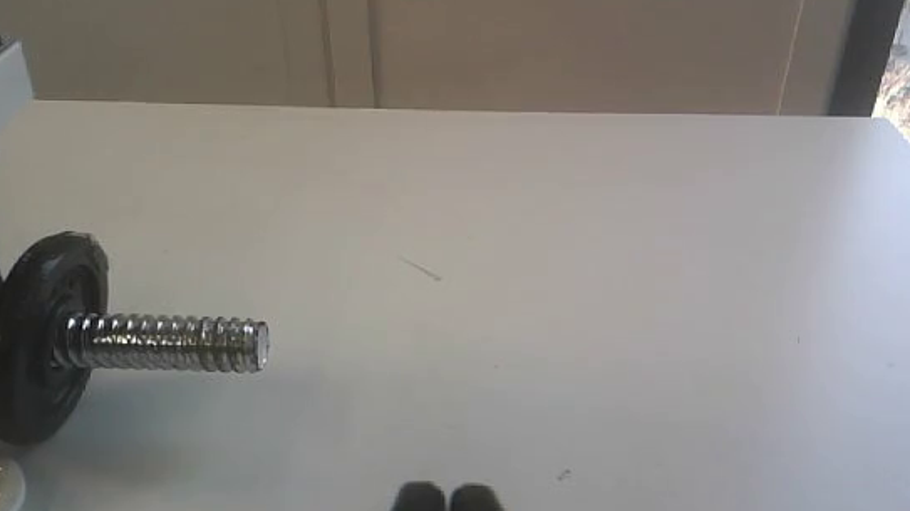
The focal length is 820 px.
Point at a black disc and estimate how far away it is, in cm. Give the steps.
Location: (29, 394)
Opposite edges: (12, 443), (68, 232)
Span in the image = sqrt((68 - 12)**2 + (443 - 232)**2) = 218 px
Actual span ~ 8.6 cm
Depth = focal length * actual span / span in the image = 820 * 8.6 / 218 = 32.3 cm
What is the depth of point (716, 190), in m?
0.53
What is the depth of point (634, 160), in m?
0.57
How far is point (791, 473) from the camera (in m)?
0.33
